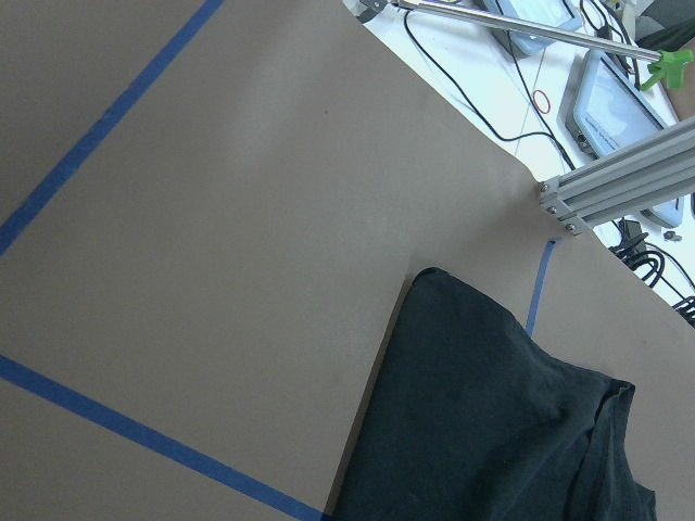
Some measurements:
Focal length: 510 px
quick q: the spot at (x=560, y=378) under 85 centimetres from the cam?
yep
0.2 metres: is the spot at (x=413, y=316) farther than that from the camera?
yep
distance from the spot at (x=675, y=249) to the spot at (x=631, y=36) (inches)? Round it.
~30 inches
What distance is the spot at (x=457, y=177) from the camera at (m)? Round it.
The depth is 0.50 metres.
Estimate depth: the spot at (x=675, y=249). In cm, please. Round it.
Roughly 91 centimetres from the viewpoint.
